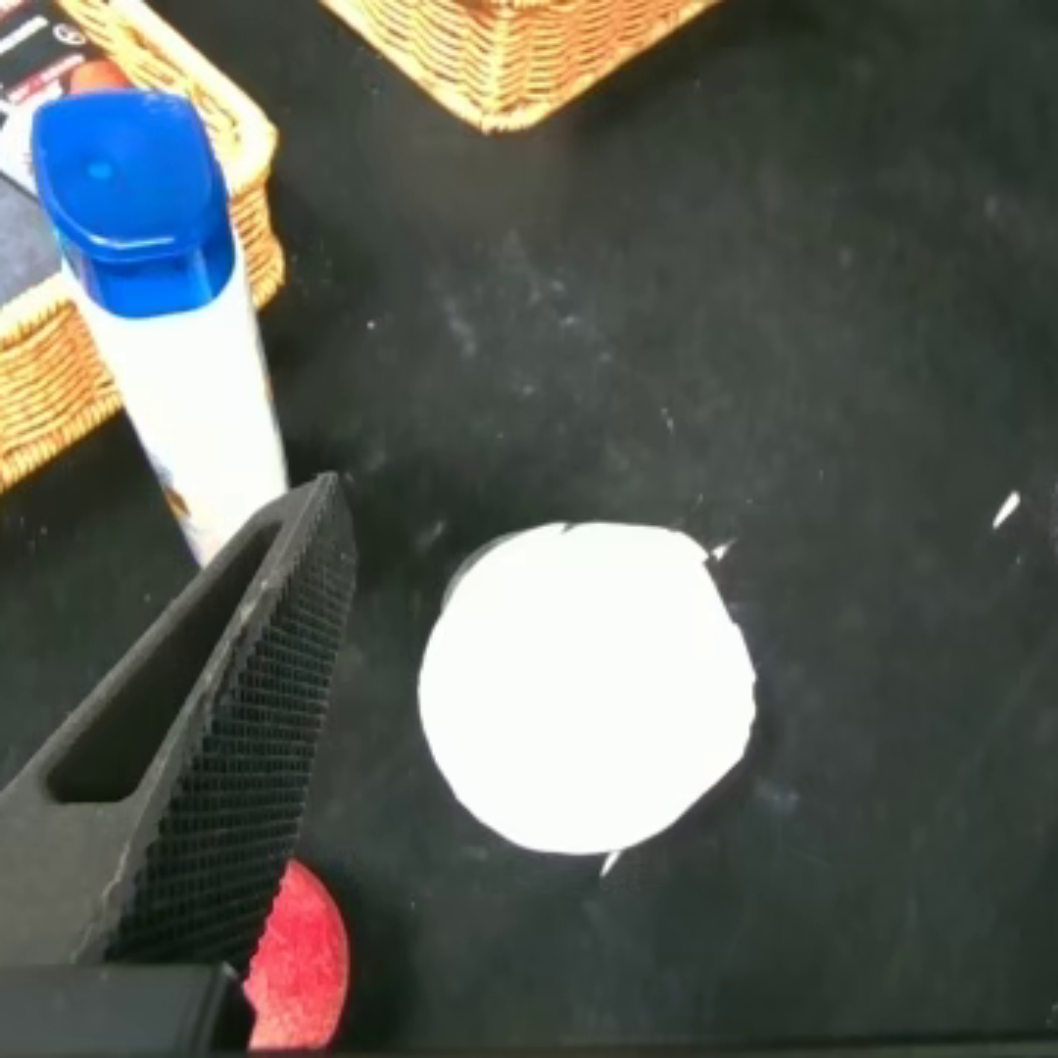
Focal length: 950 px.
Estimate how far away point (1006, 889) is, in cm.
32.5
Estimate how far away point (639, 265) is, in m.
0.405
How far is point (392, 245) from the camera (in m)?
0.382
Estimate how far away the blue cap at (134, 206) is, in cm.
18.1
